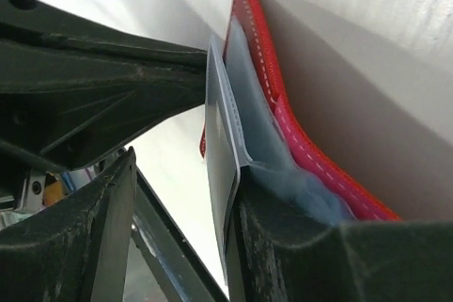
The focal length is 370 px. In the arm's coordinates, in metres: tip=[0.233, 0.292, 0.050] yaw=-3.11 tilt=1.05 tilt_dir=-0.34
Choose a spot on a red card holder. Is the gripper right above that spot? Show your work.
Red card holder: at (367, 207)
Spot straight below the gripper: (244, 131)
Gap right in the picture ≈ 0.072 m
Gap up in the picture ≈ 0.031 m (measured parallel to the ground, though from here the point appears below the landing spot)
Picture right, in the arm's axes = (cos(yaw), sin(yaw)) = (cos(-3.11), sin(-3.11)) = (-1.000, -0.032)
Picture up, in the arm's axes = (-sin(yaw), cos(yaw)) = (0.032, -1.000)
Move = gap right × picture right + gap up × picture up = 0.072 × (-1.000, -0.032) + 0.031 × (0.032, -1.000) = (-0.071, -0.033) m
Goal = tip + move = (0.233, 0.292) + (-0.071, -0.033) = (0.162, 0.259) m
Length of the move = √((-0.071)² + (-0.033)²) = 0.078 m
Lined up (within 0.02 m)? 0.078 ≥ 0.02, so no
